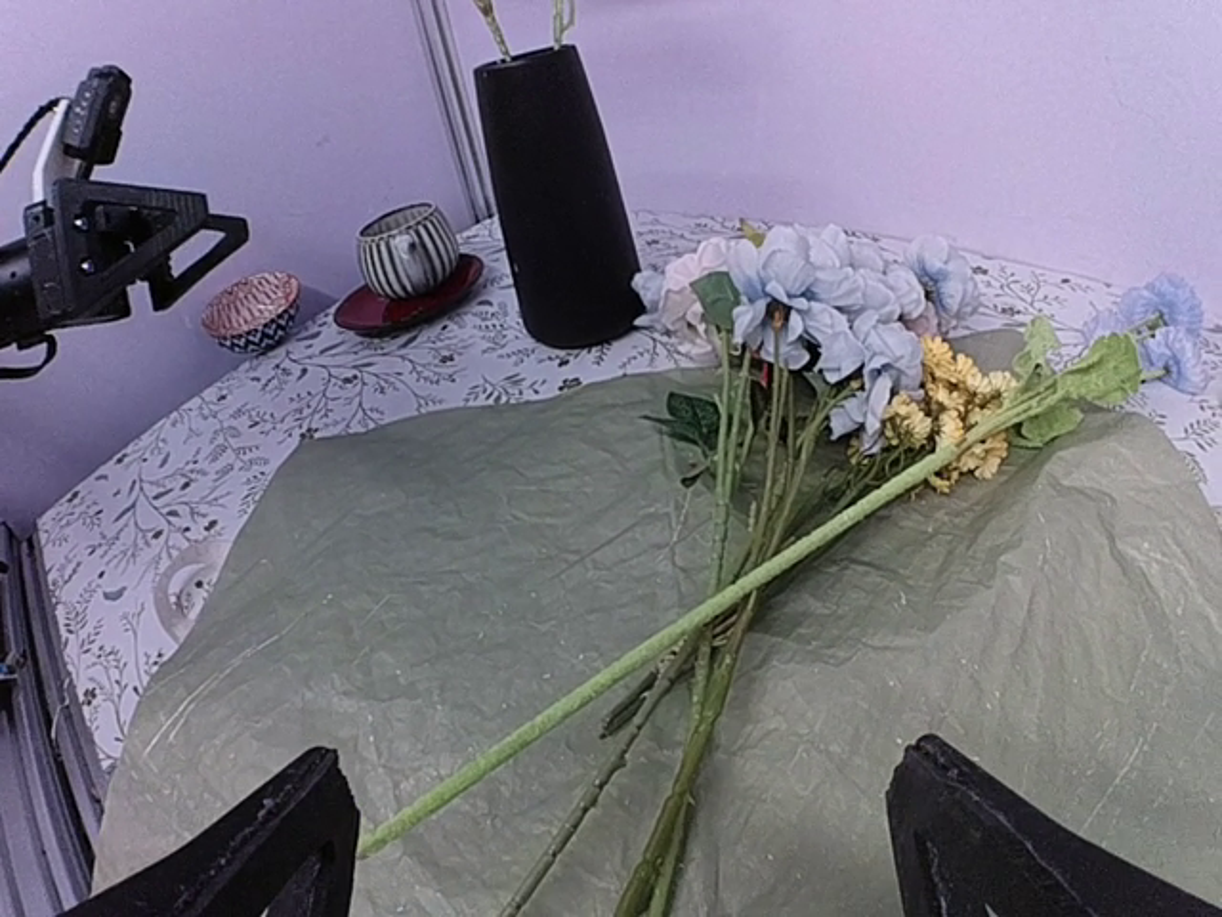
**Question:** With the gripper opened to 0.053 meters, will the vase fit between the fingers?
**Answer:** no

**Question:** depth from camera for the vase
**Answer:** about 0.413 meters

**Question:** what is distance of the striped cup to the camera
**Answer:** about 0.544 meters

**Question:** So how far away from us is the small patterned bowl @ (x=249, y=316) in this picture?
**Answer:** about 0.606 meters

